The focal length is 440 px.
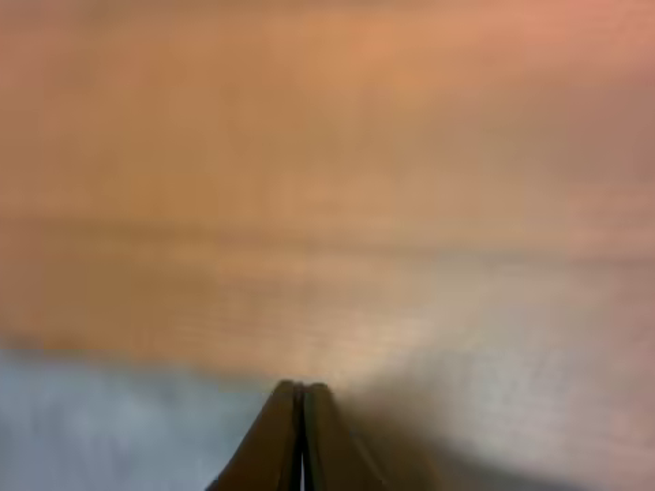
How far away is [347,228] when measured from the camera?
200mm

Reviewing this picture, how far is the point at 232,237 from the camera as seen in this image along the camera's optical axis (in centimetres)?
20.9

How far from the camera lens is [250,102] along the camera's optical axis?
0.243m

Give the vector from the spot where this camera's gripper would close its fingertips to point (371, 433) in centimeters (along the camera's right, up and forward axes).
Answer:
(2.2, -3.4, 6.8)

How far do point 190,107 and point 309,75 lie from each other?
0.232ft

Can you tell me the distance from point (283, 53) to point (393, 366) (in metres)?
0.186

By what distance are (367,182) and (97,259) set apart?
0.460 feet

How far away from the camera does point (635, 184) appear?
185mm

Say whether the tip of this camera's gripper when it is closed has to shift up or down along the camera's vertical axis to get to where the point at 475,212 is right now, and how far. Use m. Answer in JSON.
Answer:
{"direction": "up", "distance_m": 0.049}

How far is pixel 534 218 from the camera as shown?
187 mm

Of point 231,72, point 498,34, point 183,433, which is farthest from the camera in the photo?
point 231,72

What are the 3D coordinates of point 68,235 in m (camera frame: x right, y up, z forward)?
(-0.138, 0.005, 0.228)

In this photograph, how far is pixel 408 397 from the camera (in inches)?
6.52

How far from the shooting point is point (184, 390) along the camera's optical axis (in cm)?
18.1

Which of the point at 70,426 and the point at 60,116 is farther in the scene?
the point at 60,116

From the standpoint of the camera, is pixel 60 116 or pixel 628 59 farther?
pixel 60 116

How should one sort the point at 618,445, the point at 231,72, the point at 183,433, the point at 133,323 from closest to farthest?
the point at 618,445, the point at 183,433, the point at 133,323, the point at 231,72

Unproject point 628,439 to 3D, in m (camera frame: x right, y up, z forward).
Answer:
(0.098, -0.063, 0.149)

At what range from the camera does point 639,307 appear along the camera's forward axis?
16.6cm

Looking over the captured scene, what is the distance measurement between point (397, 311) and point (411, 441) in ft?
0.158

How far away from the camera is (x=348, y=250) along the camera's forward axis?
195 millimetres

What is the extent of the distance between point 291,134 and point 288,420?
17.8 cm

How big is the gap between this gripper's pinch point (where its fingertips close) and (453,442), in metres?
0.087

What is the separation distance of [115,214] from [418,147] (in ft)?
0.520

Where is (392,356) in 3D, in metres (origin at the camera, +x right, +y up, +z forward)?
(0.025, -0.043, 0.173)

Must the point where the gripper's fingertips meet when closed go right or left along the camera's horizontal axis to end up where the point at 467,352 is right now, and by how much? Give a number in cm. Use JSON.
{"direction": "right", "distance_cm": 5.8}

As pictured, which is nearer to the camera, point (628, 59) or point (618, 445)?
point (618, 445)
